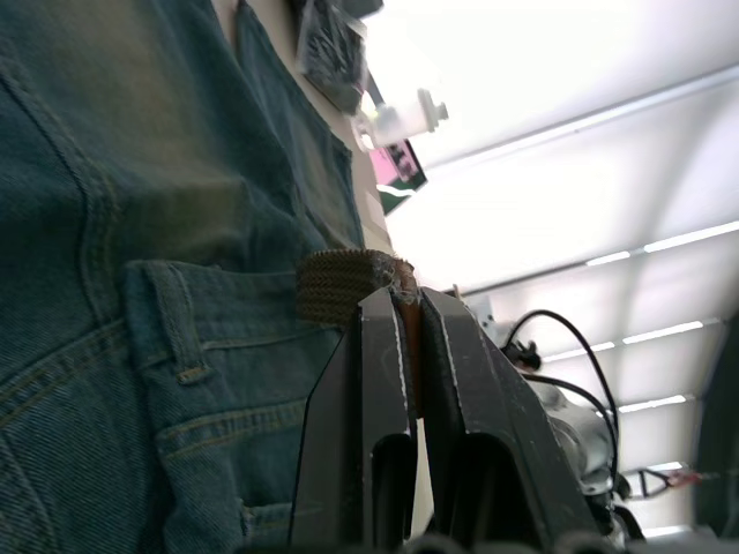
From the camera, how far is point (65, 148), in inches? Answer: The camera is 6.6 in from point (65, 148).
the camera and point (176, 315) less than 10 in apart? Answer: yes
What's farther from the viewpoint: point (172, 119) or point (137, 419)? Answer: I'd go with point (172, 119).
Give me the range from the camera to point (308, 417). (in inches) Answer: 2.6 in.
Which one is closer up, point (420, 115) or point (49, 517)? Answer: Point (49, 517) is closer to the camera.
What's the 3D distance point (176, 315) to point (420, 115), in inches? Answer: Roughly 26.4 in in a straight line.
